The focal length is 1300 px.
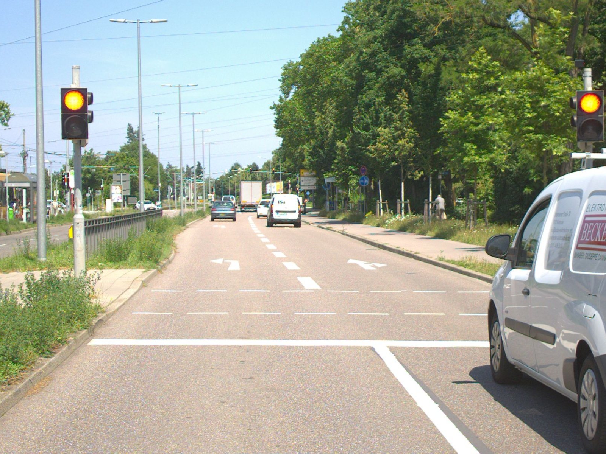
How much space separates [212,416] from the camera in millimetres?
9138

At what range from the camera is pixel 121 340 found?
13662 mm

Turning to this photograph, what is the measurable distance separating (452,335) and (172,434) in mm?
6749

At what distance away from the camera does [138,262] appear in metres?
26.0

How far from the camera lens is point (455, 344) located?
45.1 ft

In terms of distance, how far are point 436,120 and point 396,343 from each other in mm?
39149

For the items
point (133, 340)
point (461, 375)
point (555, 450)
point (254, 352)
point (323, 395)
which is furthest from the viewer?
point (133, 340)

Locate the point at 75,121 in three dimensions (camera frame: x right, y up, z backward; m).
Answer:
(-3.23, 1.49, -18.39)

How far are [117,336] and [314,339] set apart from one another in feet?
7.04

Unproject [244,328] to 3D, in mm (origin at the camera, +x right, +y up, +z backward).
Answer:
(-683, -1173, -15077)

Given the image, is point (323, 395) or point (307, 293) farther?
point (307, 293)

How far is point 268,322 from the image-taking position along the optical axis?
51.8 ft

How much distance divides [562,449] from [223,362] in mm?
4601

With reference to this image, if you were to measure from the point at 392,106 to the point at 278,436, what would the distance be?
6251cm

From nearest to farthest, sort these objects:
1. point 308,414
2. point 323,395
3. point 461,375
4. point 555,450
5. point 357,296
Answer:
point 555,450, point 308,414, point 323,395, point 461,375, point 357,296

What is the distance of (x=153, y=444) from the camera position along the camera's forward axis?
798cm

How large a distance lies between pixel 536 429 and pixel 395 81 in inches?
2461

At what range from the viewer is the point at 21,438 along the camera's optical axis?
26.9 ft

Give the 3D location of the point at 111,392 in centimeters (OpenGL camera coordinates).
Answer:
(-150, -129, -1011)

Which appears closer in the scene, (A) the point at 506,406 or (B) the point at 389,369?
(A) the point at 506,406

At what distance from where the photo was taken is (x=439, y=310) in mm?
17741

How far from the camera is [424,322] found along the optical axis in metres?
16.0
